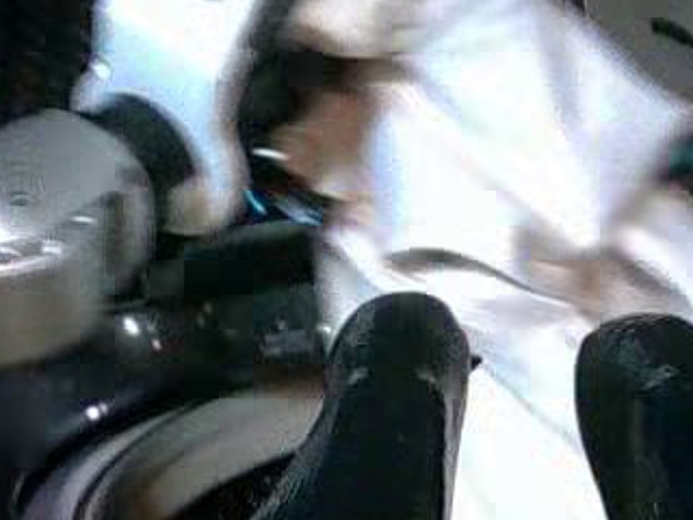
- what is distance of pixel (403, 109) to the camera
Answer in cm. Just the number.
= 29.7
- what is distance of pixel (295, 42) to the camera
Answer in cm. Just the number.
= 28.2
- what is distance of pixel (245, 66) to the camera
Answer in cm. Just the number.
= 27.0
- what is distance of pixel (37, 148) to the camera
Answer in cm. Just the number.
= 26.5
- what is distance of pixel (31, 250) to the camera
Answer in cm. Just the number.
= 24.8
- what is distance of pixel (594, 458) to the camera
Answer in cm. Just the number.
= 9.2
